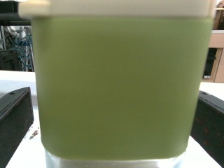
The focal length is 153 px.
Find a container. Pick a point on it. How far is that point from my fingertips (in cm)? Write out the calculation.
Where the fingertips would meet: at (102, 92), depth ~ 11.2 cm
Container: at (117, 87), depth ~ 4.0 cm
Ahead = object depth - fingertip depth = 4.0 - 11.2 = -7.2 cm
Right of the fingertips ~ -0.2 cm
Down from the fingertips ~ -0.6 cm
Total distance = sqrt(ahead**2 + right**2 + down**2) = sqrt((-7.2)**2 + (-0.2)**2 + (-0.6)**2) = 7.2 cm
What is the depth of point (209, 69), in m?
2.275
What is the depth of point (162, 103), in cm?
4.1
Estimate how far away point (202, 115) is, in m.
0.075
